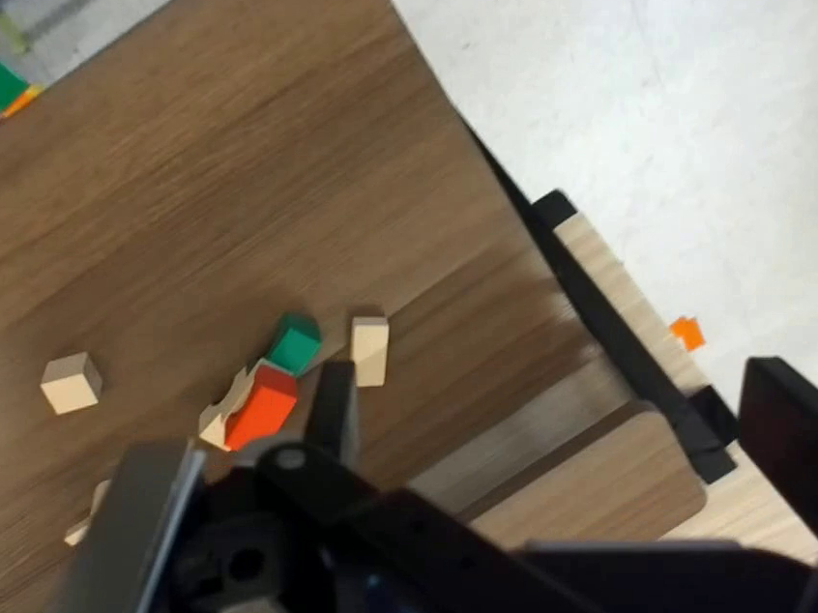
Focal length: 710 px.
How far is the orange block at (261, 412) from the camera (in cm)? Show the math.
Physical size ≈ 6.5 cm
Endpoints: (243, 446), (284, 372)
Apparent size = √((284 - 243)² + (446 - 372)²) = 85 px
Depth = focal length × physical size / apparent size = 710 × 6.5 / 85 = 54.3 cm
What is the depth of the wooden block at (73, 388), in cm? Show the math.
Physical size ≈ 3.8 cm
Endpoints: (64, 358), (79, 408)
Apparent size = √((79 - 64)² + (408 - 358)²) = 52 px
Depth = focal length × physical size / apparent size = 710 × 3.8 / 52 = 51.9 cm
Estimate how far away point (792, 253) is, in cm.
183.7
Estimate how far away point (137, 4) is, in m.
1.179
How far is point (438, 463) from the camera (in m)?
0.676
